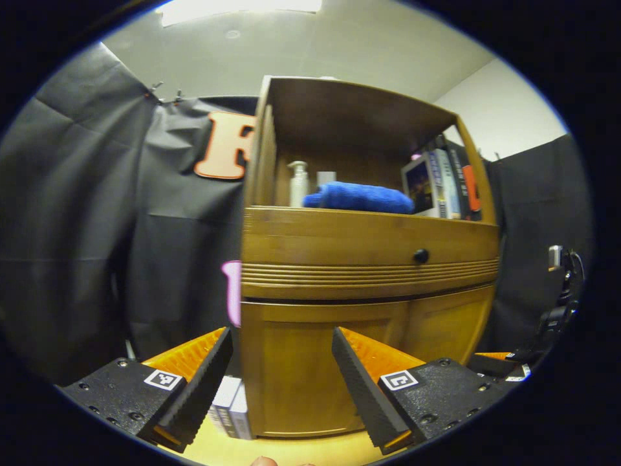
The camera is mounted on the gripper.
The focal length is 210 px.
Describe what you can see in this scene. A wooden cabinet stands in front of dark curtains, with an open shelf holding a pump bottle, a rolled blue towel and some books. Large decorative letters hang on the curtain to the left. Two black and orange gripper fingers reach in from the bottom of the view.
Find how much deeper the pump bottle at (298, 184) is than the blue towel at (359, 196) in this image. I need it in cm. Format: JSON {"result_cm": 21.0}
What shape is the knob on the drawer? The knob on the drawer is round.
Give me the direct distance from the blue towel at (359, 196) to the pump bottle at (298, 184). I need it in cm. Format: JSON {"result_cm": 25.1}
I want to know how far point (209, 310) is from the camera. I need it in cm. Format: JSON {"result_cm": 54.9}
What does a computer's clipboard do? It temporarily holds text or other data that you copy or cut so you can paste it elsewhere.
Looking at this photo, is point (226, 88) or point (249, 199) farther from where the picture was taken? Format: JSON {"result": "point (226, 88)"}
